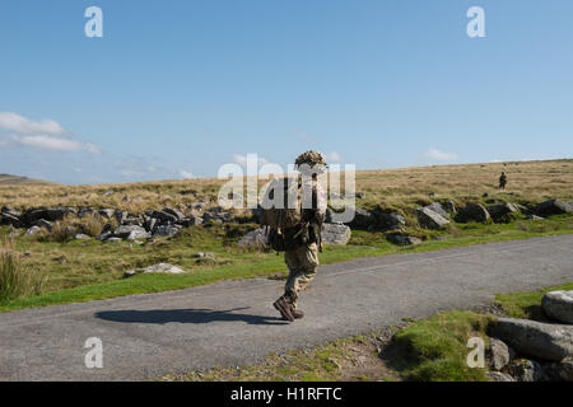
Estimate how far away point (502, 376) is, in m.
5.574
